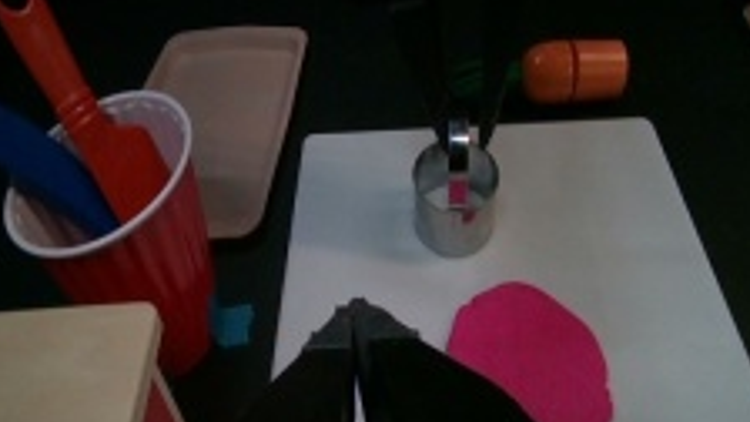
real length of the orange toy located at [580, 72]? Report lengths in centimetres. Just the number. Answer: 7.2
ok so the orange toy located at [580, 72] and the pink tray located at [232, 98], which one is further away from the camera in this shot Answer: pink tray
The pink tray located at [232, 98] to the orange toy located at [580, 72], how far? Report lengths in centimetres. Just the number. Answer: 27.6
